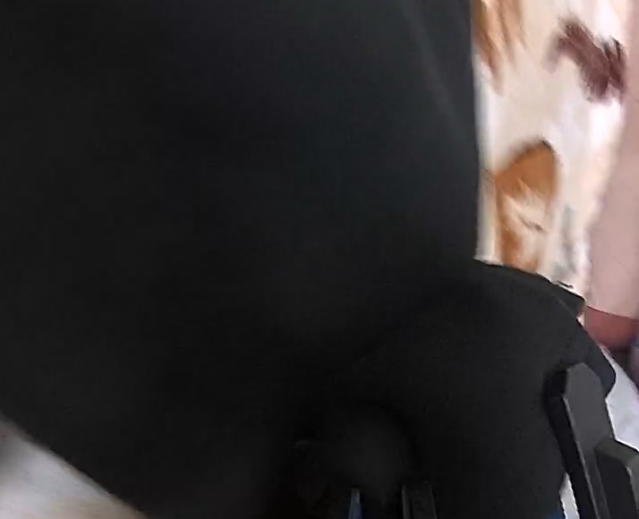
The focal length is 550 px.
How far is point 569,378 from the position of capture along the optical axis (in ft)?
0.388

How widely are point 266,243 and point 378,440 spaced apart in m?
0.048

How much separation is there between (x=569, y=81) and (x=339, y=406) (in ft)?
0.999

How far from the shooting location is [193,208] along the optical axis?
0.096 metres

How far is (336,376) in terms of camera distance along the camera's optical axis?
0.424 feet

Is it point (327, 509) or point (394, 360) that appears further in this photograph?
point (394, 360)

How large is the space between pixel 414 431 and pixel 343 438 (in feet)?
0.054

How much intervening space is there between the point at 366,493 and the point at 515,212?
23.6 centimetres

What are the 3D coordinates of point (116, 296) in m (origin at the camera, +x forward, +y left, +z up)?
(0.090, 0.035, -0.005)

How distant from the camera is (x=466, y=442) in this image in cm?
11.5

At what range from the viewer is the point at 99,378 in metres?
0.091

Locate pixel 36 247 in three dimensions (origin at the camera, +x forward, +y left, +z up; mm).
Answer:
(76, 43, 3)

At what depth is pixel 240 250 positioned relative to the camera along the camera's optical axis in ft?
0.345

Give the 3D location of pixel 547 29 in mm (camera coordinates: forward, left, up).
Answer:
(262, -117, 129)

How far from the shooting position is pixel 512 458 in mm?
116

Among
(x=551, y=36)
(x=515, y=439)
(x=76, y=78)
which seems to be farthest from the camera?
(x=551, y=36)

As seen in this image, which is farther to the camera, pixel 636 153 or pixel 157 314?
pixel 636 153

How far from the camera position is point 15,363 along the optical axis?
0.258 ft

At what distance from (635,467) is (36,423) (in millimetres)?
131

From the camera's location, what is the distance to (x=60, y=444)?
0.293 ft

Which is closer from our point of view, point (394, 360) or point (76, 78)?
point (76, 78)

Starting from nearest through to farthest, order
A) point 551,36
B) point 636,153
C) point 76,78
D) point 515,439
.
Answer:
point 76,78
point 515,439
point 551,36
point 636,153
